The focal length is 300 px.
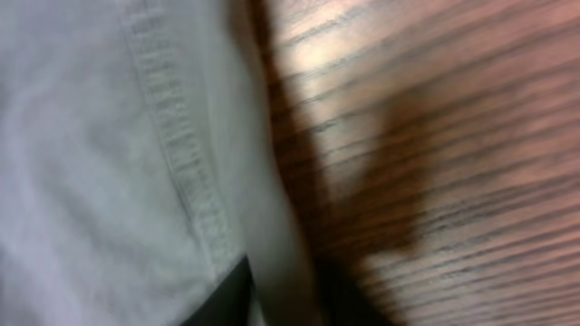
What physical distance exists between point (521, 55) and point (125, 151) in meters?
0.131

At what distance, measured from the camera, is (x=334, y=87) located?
93 mm

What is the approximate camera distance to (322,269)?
0.348ft

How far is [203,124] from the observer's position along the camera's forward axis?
0.102m

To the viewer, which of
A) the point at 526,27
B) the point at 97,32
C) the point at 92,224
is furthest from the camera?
the point at 92,224

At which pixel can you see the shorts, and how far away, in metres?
(91,136), 0.112 metres

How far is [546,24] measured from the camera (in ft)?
0.253

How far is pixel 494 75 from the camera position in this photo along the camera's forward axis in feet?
0.270

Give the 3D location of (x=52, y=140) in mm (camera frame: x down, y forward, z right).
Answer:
(-8, 116, -94)

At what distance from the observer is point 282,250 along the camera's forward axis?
0.103 meters

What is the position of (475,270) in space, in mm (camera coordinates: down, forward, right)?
(36, 96, 62)

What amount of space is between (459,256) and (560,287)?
30mm

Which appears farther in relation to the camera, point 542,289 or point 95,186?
point 95,186

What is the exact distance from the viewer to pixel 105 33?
10.0 centimetres

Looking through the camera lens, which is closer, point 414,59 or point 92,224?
point 414,59

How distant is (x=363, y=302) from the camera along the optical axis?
2.44 inches

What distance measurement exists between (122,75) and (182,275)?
3.15 inches
